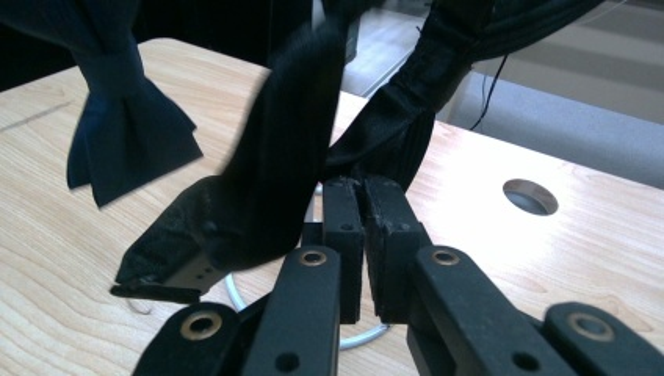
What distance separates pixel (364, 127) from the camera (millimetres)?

Its depth is about 125 millimetres.

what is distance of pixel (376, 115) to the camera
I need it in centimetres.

Its depth is about 12.5 centimetres.

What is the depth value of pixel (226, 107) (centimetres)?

That's 38.8 centimetres.

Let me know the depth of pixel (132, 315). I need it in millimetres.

206 millimetres from the camera.

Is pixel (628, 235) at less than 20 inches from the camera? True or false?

true

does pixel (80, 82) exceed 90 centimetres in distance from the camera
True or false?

false

